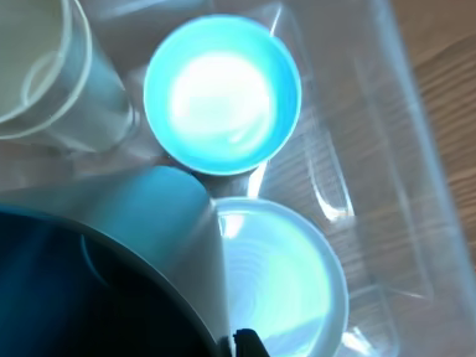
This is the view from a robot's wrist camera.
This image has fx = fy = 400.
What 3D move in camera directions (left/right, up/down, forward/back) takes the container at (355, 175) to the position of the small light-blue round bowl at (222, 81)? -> 12.5 centimeters left, then 7.6 centimeters up, then 4.4 centimeters back
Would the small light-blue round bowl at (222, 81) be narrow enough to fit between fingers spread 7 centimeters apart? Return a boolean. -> False
